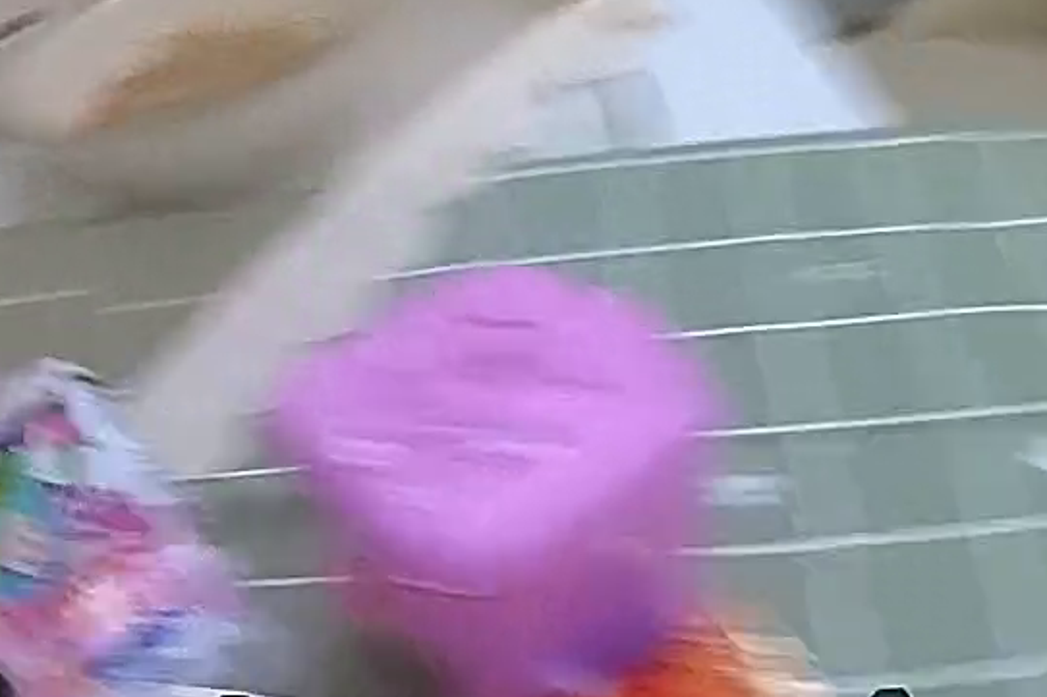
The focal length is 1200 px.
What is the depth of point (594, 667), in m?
0.28
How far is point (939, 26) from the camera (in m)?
1.18
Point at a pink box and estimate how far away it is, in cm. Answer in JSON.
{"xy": [499, 452], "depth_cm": 24.2}
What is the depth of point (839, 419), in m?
0.36
